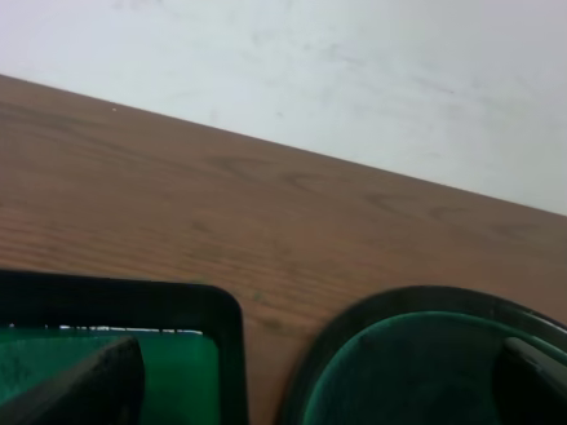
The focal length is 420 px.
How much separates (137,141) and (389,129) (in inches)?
13.27

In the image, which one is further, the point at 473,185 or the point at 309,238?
the point at 473,185

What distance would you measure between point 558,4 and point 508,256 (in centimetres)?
33.4

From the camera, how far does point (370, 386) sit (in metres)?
0.288

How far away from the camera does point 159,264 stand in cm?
34.8

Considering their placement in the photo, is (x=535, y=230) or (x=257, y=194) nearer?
(x=257, y=194)

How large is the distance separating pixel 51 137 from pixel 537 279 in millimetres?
574

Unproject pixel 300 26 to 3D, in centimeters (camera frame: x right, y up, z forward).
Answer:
(2.1, 23.2, 52.1)

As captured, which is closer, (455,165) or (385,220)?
(385,220)

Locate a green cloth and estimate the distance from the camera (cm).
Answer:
(7, 372), 21.7 cm

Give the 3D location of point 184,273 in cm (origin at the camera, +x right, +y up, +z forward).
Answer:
(-7.9, -4.9, 34.6)

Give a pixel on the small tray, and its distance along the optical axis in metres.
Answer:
(233, 353), 0.264 metres

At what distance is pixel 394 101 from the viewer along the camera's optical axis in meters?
0.573

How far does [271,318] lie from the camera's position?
328 millimetres

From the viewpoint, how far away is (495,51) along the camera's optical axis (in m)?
0.539

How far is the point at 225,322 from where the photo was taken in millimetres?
284

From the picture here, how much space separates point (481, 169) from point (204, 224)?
45.1cm

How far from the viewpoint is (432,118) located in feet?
1.923

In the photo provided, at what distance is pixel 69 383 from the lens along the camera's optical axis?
0.240ft
